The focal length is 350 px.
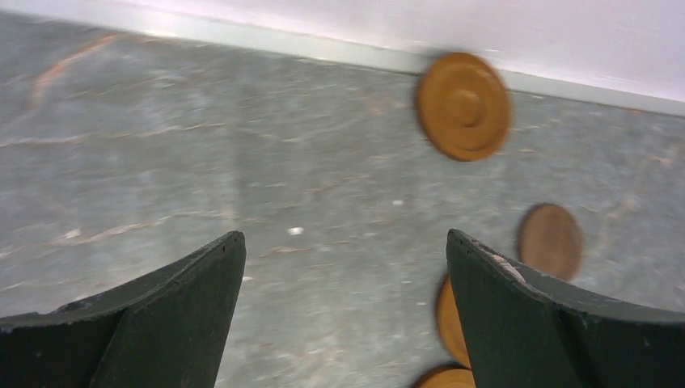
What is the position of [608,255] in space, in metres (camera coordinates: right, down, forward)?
(0.314, 0.073, 0.402)

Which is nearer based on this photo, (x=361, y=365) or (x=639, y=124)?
(x=361, y=365)

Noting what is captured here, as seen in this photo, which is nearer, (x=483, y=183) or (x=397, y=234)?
(x=397, y=234)

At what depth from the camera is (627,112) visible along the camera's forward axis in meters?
0.433

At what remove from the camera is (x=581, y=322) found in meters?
0.062

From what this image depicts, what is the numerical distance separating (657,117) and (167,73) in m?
0.579

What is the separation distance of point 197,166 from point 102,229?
0.079 meters

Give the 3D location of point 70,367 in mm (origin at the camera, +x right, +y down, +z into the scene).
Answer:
(-44, 28, 57)

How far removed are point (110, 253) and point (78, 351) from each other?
9.13 inches

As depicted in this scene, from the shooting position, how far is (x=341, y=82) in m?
0.318

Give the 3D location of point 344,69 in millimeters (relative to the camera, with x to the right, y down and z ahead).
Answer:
(2, -114, 320)

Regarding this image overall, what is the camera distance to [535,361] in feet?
0.256

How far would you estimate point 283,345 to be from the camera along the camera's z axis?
11.15 inches

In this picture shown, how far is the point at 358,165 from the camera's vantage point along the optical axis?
0.316 m

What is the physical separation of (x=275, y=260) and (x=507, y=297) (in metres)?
0.221

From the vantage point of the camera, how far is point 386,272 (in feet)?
1.036

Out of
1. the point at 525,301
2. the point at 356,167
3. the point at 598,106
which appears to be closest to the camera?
the point at 525,301

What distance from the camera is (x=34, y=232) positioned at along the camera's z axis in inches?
9.46

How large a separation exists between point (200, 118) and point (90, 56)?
8.6 cm

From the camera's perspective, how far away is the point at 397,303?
12.46 inches

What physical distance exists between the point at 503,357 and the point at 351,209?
222mm

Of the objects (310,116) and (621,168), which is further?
(621,168)

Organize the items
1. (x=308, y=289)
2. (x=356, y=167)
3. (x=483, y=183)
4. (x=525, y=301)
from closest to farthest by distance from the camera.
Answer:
(x=525, y=301) → (x=308, y=289) → (x=356, y=167) → (x=483, y=183)
